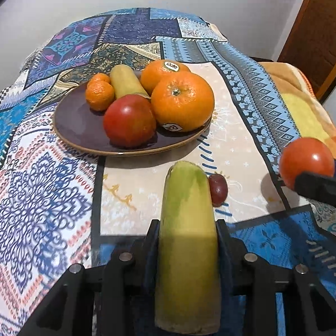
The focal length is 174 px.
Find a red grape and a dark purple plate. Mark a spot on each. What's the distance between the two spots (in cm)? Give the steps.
Red grape: at (218, 189), depth ≈ 13.9 cm
Dark purple plate: at (75, 122), depth ≈ 15.5 cm
Gap across the image ≈ 16.6 cm
Depth gap = 15.5 - 13.9 = 1.6 cm
Distance = √(gap across the image² + depth gap²) = √(16.6² + 1.6²) = 16.7 cm
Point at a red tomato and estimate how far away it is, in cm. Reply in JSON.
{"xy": [129, 120], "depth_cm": 12.3}
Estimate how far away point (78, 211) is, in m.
0.11
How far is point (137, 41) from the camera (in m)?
0.29
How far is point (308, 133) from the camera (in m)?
0.21
